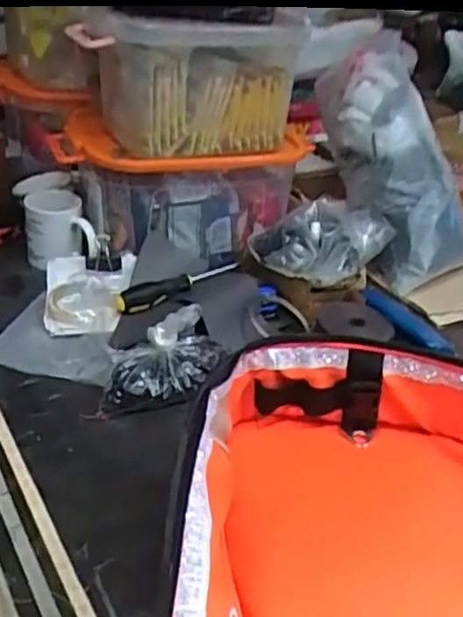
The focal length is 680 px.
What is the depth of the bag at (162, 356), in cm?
78.7
